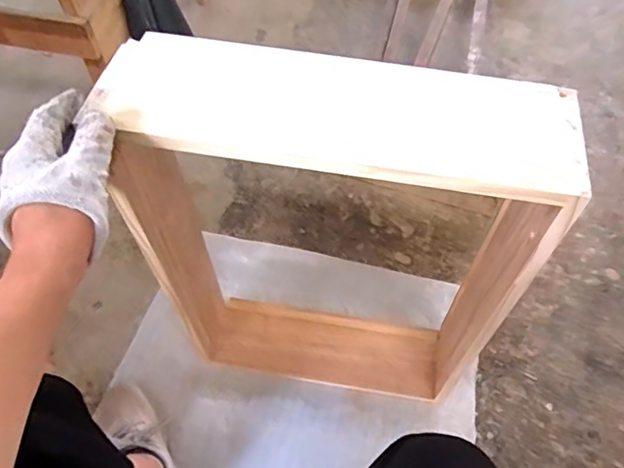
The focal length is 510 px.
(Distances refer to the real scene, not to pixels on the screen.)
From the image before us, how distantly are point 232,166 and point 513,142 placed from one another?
0.75m

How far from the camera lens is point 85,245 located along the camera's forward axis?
0.35 m

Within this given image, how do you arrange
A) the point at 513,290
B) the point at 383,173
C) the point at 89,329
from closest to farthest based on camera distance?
1. the point at 383,173
2. the point at 513,290
3. the point at 89,329

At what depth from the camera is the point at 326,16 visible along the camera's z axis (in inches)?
53.31

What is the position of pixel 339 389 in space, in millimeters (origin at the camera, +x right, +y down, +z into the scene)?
(45, 253, 830)

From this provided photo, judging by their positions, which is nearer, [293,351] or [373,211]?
[293,351]

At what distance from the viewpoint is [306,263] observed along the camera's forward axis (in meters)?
0.95

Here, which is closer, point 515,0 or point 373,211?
point 373,211

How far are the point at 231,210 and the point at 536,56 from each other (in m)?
0.90

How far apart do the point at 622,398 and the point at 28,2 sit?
5.362 ft

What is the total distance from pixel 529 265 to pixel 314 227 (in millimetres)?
580

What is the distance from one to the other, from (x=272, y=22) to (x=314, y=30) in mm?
111

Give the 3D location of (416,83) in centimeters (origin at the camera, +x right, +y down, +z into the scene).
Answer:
(8.8, -12.6, 42.5)

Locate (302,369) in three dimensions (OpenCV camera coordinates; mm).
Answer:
(-15, 227, 854)

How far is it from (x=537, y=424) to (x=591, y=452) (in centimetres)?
8.7

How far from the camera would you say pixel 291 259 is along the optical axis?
0.95 m

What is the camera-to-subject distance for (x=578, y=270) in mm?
921

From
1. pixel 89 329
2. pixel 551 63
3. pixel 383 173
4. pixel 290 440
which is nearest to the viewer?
pixel 383 173

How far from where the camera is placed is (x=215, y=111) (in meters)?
0.43

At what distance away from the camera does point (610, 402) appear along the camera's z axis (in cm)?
81.0

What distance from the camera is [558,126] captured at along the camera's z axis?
1.313 feet

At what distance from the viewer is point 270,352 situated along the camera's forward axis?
0.86 m
